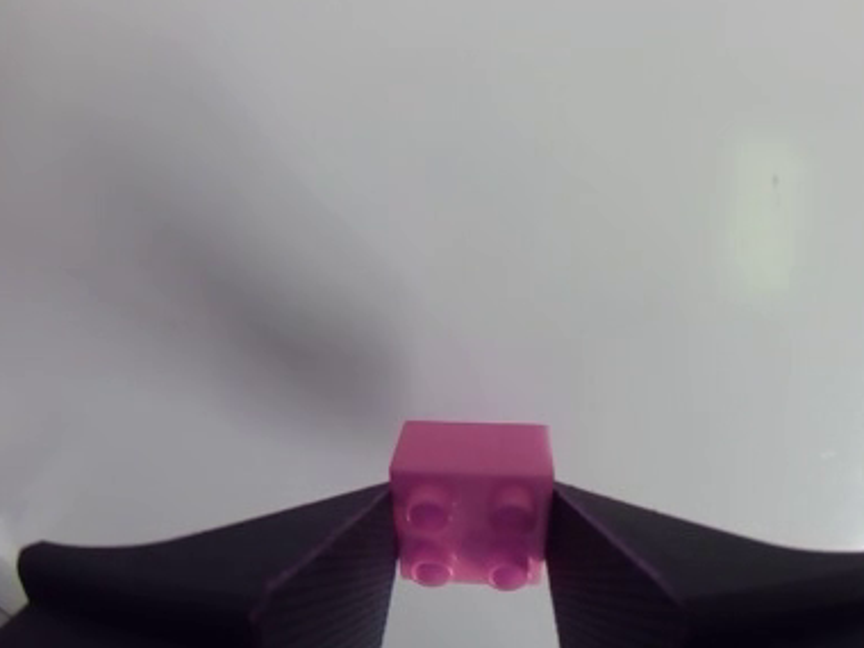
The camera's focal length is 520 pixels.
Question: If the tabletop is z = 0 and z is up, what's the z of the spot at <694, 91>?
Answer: Its height is 0.0 cm.

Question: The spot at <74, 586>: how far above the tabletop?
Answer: Its height is 10.2 cm.

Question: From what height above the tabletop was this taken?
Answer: The camera is at 12.8 cm.

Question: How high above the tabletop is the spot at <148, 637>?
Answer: Its height is 10.1 cm.

